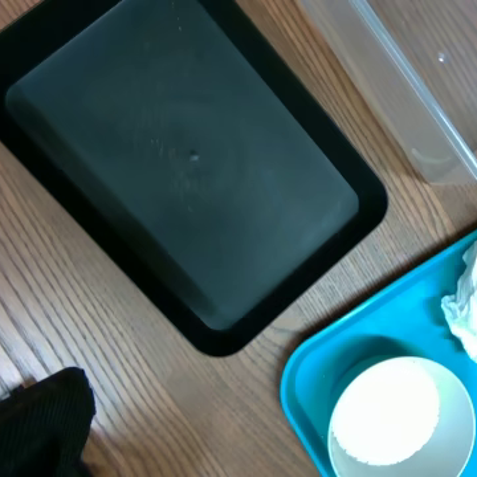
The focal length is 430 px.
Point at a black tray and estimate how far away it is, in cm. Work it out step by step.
Position in the image: (141, 98)
Endpoints: (82, 224), (271, 49)
Apparent span = sqrt((271 - 82)**2 + (224 - 49)**2) = 258 px
Actual span ~ 20.5 cm
Distance = focal length * actual span / apparent span = 430 * 20.5 / 258 = 34.2 cm
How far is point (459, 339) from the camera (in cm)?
38.5
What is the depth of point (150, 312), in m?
0.342
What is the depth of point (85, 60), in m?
0.329
